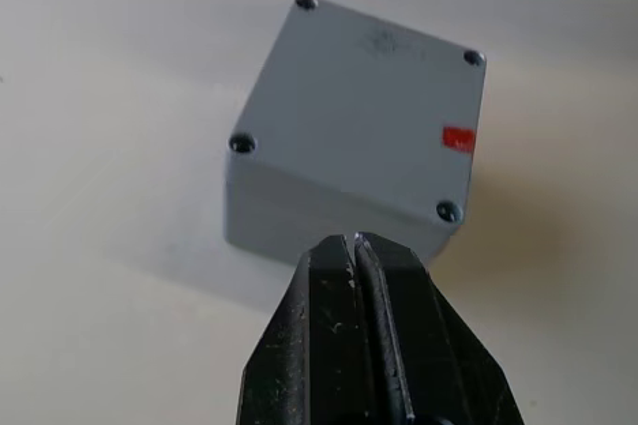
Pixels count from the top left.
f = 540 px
> what is distance of the lid @ x=368, y=91 to the camera
(Unit: inches)
6.7 inches
> Looking at the picture, what's the actual width of the lid @ x=368, y=91 (inches)?
2.7 inches
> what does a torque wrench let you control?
how tightly a bolt is turned
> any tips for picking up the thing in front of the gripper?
open the jaws and grip opposite sides
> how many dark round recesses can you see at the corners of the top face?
four
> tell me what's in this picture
a grey box with a small red patch on top sits on a pale surface, with the closed black jaws of a gripper in front of it.
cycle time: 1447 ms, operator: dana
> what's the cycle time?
1447 ms
